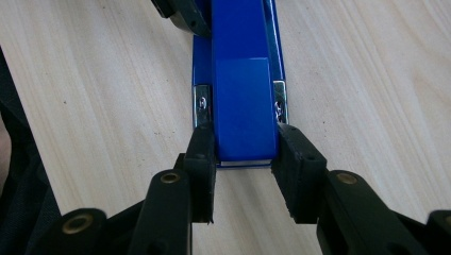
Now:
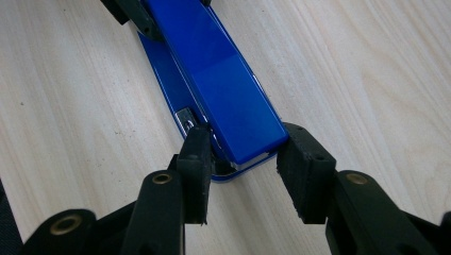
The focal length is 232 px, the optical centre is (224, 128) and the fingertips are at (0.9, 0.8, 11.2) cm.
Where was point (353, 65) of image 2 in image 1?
[404, 67]
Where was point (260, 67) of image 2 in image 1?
[302, 68]
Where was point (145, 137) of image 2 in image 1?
[184, 138]
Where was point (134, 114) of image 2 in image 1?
[173, 114]
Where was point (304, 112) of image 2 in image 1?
[348, 116]
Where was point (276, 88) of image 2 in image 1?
[319, 91]
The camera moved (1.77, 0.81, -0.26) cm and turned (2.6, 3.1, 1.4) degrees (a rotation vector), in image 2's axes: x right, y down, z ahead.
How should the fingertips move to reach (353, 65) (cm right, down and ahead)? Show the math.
In image 1: (404, 67)
Lens distortion: small
Corrected for the turn = (404, 67) rotated by (-2.6, -3.1, -1.4) degrees = (382, 76)
Disparity in x = 382 − 353 = 29 px
Pixels from centre = 382 − 224 = 158 px
Depth = (focal length × move right − pixels from centre × move ahead) ÷ disparity = (232 × 1.77 − 158 × (-0.26)) ÷ 29 = (410.64 − (-41.08)) ÷ 29 = 451.72 ÷ 29 = 15.6 cm
Right of the camera = (x − centre x) × depth ÷ focal length = (353 − 224) × 15.6 ÷ 232 = 8.7 cm
Down from the camera = (y − centre y) × depth ÷ focal length = (65 − 128) × 15.6 ÷ 232 = -4.2 cm
Offset = (right, down, depth) − fingertips = (8.7, -4.2, 15.6) − (0.9, 0.8, 11.2) = (7.8, -5.0, 4.4) cm
Would the fingertips close on that exact spot? no
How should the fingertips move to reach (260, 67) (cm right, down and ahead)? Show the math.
In image 1: (302, 68)
Lens distortion: small
Corrected for the turn = (302, 68) rotated by (-2.6, -3.1, -1.4) degrees = (286, 78)
Disparity in x = 286 − 260 = 26 px
Pixels from centre = 286 − 224 = 62 px
Depth = (focal length × move right − pixels from centre × move ahead) ÷ disparity = (232 × 1.77 − 62 × (-0.26)) ÷ 26 = (410.64 − (-16.12)) ÷ 26 = 426.76 ÷ 26 = 16.4 cm
Right of the camera = (x − centre x) × depth ÷ focal length = (260 − 224) × 16.4 ÷ 232 = 2.5 cm
Down from the camera = (y − centre y) × depth ÷ focal length = (67 − 128) × 16.4 ÷ 232 = -4.3 cm
Offset = (right, down, depth) − fingertips = (2.5, -4.3, 16.4) − (0.9, 0.8, 11.2) = (1.6, -5.1, 5.2) cm
Would the fingertips close on that exact spot? no
